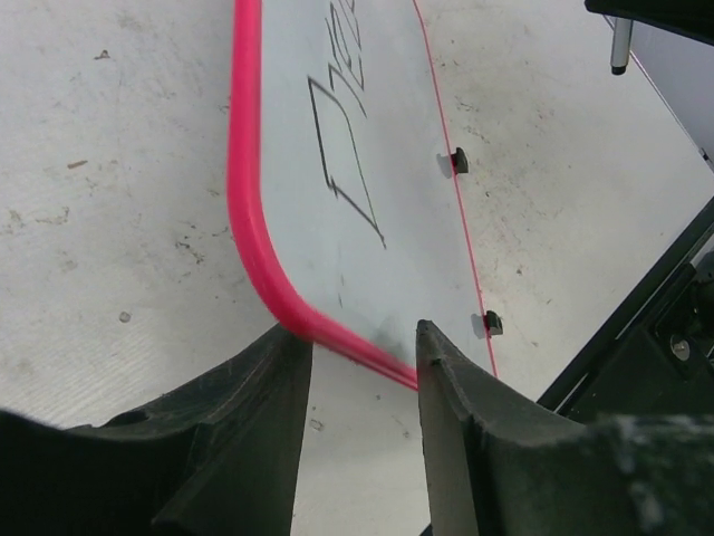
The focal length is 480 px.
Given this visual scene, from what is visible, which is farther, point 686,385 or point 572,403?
point 686,385

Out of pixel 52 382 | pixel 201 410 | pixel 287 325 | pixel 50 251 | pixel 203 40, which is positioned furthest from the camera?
pixel 203 40

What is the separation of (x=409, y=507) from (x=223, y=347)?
0.175 m

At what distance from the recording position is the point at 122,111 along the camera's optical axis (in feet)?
1.154

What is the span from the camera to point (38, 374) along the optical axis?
0.282 m

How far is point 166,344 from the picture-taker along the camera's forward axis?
0.313 meters

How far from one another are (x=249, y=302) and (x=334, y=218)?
0.217m

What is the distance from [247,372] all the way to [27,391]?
0.248 m

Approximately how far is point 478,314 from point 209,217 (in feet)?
0.767

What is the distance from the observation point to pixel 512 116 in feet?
1.730

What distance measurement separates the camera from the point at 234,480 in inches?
2.93

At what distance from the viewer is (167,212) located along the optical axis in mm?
341

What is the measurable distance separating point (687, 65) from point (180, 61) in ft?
2.368

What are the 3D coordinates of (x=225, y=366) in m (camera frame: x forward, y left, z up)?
(0.103, 0.028, -0.021)

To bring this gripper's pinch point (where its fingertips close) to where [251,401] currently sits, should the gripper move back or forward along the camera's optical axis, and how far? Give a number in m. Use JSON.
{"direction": "back", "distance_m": 0.065}

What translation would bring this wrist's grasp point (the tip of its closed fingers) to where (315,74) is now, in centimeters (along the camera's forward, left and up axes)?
(0.9, 1.4, 8.2)

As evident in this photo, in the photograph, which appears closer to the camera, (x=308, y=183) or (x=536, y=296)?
(x=308, y=183)

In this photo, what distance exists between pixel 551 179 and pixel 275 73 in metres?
0.459

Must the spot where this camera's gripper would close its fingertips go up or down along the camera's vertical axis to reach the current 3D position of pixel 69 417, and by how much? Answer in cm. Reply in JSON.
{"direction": "down", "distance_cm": 6.7}

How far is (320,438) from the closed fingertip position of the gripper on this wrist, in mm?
210

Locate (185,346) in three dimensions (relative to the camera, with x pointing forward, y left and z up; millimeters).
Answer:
(318, 111, -51)

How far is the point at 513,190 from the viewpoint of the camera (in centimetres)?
48.9

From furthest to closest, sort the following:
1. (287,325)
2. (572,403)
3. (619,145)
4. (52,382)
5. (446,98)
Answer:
1. (619,145)
2. (446,98)
3. (572,403)
4. (52,382)
5. (287,325)

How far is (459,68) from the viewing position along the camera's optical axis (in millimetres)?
516

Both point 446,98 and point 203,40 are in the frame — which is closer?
point 203,40

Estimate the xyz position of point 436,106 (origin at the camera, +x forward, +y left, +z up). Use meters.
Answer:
(0.479, -0.080, 0.160)

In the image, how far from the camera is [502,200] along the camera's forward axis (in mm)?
479
